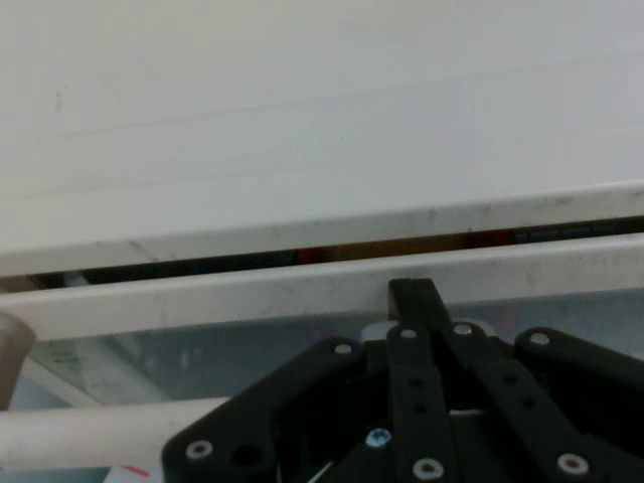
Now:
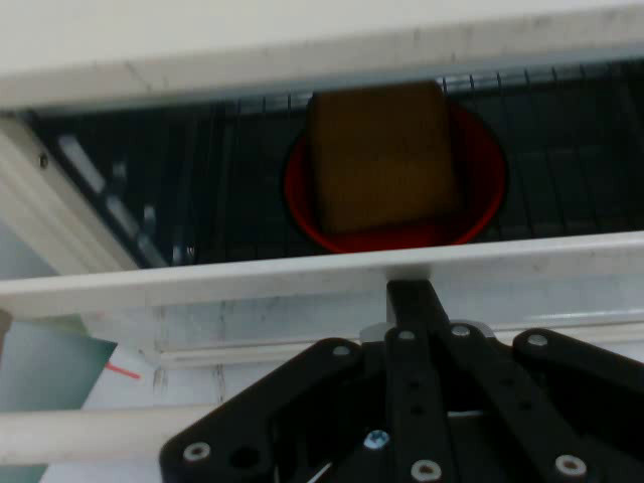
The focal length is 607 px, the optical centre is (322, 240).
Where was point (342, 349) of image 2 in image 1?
on the gripper
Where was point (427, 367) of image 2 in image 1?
on the gripper
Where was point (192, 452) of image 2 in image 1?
on the gripper
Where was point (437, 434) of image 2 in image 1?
on the gripper
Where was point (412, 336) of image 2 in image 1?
on the gripper
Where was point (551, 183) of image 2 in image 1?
hidden
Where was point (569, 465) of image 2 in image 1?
on the gripper
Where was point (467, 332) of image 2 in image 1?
on the gripper
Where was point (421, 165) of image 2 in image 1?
hidden
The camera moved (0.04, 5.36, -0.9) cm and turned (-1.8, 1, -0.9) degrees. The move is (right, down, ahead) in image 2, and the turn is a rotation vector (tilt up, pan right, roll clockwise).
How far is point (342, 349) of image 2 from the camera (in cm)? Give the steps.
Match in image 1: it moves with the camera, so can't triangulate
Depth ≈ 14.1 cm
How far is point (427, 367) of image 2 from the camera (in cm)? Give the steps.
Match in image 1: it moves with the camera, so can't triangulate
Depth ≈ 12.6 cm
